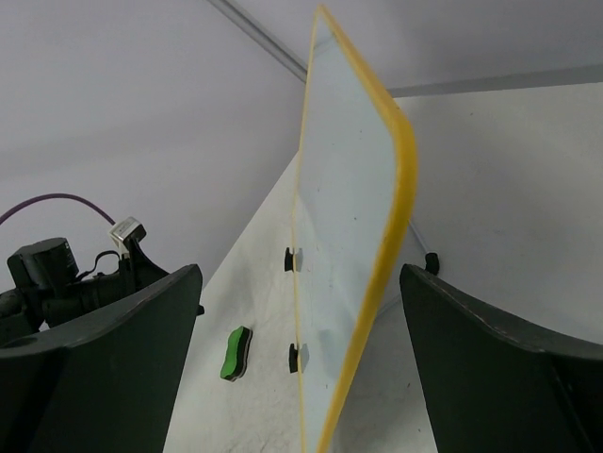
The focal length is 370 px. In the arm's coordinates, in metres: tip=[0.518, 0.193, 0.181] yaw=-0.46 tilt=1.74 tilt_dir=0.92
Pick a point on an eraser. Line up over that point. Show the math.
Eraser: at (236, 352)
Spot straight below the gripper: (351, 308)
Error right in the image ~ -0.306 m
Error up in the image ~ 0.199 m (as if seen from straight overhead; perspective puts the point's pixel below the landing spot)
Image right, in the arm's axes = (cos(yaw), sin(yaw)) = (cos(-0.46), sin(-0.46)) = (0.896, -0.444)
Image up, in the arm's axes = (-sin(yaw), cos(yaw)) = (0.444, 0.896)
Move = error right * image right + error up * image up = -0.306 * (0.896, -0.444) + 0.199 * (0.444, 0.896) = (-0.186, 0.314) m
Target = tip + move = (0.518, 0.193) + (-0.186, 0.314) = (0.332, 0.507) m
Length of the move = sqrt((-0.186)**2 + 0.314**2) = 0.365 m
Already lined up (within 0.02 m)? 0.365 >= 0.02, so no
